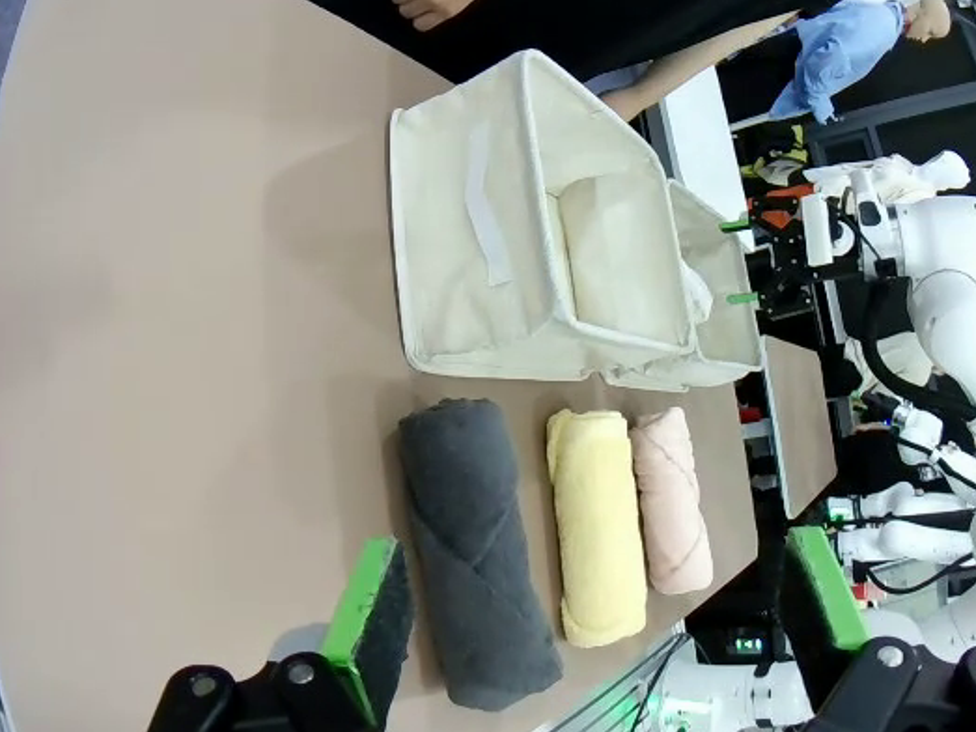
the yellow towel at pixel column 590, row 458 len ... 8 in
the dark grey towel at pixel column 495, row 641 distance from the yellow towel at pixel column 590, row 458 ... 9 in
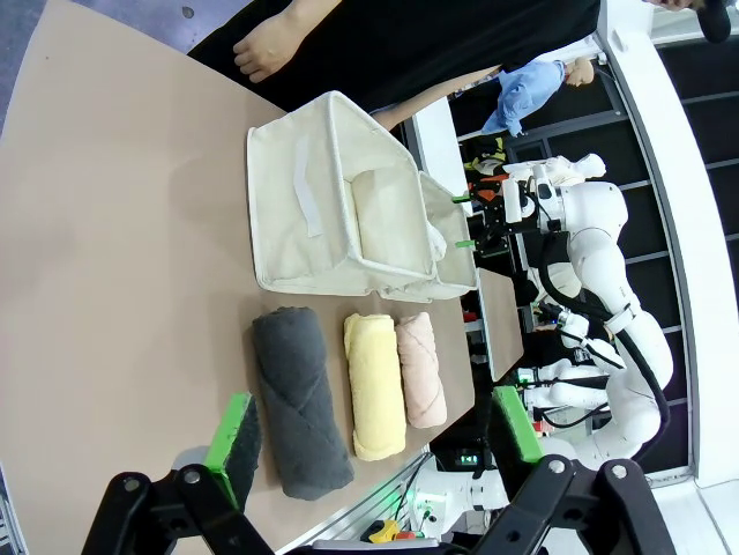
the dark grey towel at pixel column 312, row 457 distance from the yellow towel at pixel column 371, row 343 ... 9 in
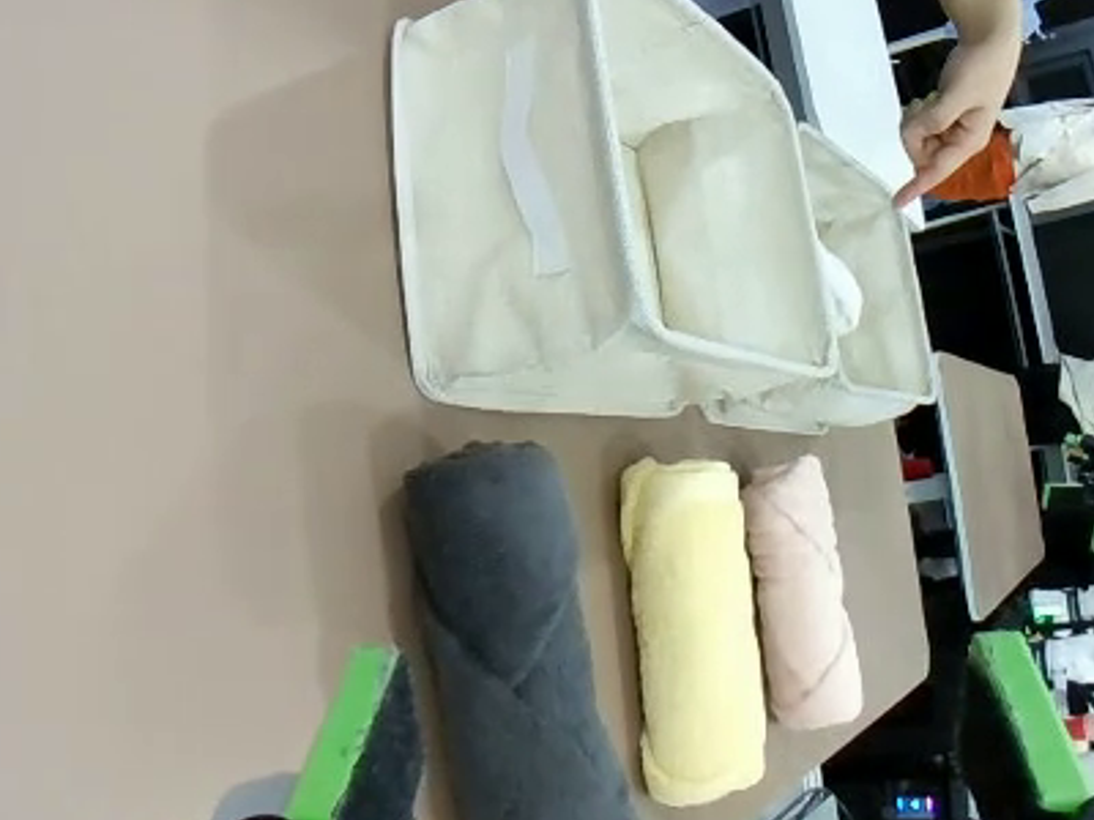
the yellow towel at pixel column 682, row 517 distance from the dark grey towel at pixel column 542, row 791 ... 9 in
